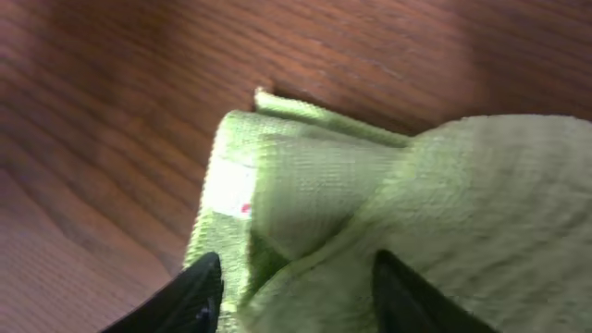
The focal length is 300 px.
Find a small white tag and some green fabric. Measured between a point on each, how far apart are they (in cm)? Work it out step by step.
Small white tag: at (231, 188), depth ≈ 12.1 cm
Green fabric: at (465, 197), depth ≈ 10.1 cm
Gap across the image ≈ 8.3 cm
Depth gap = 12.1 - 10.1 = 2.0 cm
Straight-line distance = sqrt(gap across the image^2 + depth gap^2) = sqrt(8.3^2 + 2.0^2) = 8.5 cm
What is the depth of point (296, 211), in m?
0.102
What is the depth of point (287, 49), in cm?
13.8
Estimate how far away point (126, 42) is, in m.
0.150
